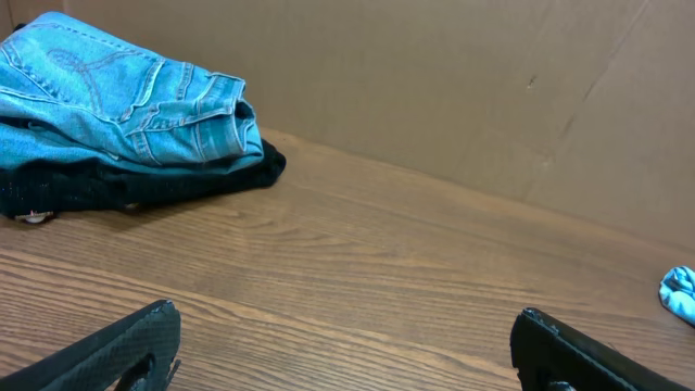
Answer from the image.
1. Sideways adjustment for the black cloth at (49, 186)? Answer in inches.
10.1 inches to the left.
2. How far does the hand need to go straight ahead to be even with the black cloth at (49, 186)? Answer in inches.
7.9 inches ahead.
